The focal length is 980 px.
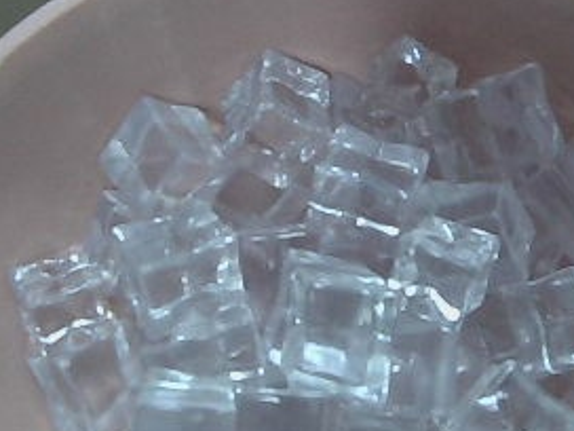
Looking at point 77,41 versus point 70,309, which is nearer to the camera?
point 77,41

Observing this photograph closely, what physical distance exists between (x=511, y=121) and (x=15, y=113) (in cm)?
11.0

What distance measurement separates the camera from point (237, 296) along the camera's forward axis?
236 millimetres

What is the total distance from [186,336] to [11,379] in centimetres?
4.7

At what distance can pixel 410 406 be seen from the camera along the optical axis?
0.736 feet

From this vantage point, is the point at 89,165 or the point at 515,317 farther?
the point at 89,165

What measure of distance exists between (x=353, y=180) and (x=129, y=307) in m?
0.063

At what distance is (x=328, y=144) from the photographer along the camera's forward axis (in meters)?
0.244

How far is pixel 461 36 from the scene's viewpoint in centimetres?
22.5

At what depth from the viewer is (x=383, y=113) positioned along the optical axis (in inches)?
9.39

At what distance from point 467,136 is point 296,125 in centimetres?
4.2

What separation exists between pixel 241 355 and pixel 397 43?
0.084 metres

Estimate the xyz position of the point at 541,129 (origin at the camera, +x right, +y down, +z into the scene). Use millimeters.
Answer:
(59, -20, 223)

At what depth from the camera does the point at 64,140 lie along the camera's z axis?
23.5 cm

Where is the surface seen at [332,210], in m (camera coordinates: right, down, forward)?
(0.011, -0.001, 0.236)

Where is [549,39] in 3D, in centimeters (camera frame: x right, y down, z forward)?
(5.8, -3.9, 20.9)

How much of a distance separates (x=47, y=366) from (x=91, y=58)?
8.0 centimetres

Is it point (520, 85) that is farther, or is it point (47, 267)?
point (47, 267)

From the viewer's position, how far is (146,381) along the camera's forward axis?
0.237 meters

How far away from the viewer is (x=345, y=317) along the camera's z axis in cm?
22.8

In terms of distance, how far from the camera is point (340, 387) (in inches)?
8.94
